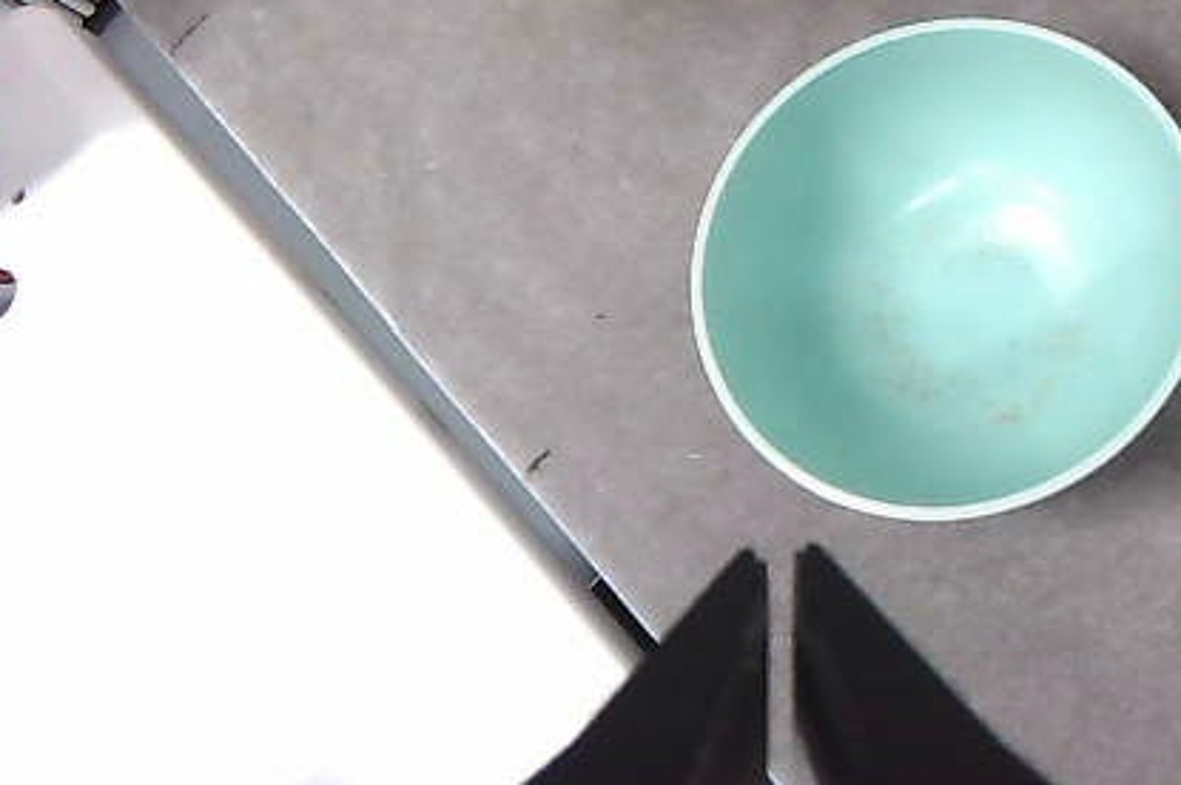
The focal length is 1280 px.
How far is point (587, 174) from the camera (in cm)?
39.6
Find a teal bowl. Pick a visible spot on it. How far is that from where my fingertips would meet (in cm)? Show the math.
Where the fingertips would meet: pixel (784, 591), depth: about 12.3 cm
Teal bowl: pixel (951, 285), depth: about 34.7 cm
Forward = object depth - fingertip depth = 34.7 - 12.3 = 22.4 cm
Right of the fingertips: about 4.7 cm
Down from the fingertips: about -2.9 cm
Total distance = sqrt(forward^2 + right^2 + down^2) = sqrt(22.4^2 + 4.7^2 + (-2.9)^2) = 23.1 cm
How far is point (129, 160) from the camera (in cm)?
45.6
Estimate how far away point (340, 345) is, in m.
0.404
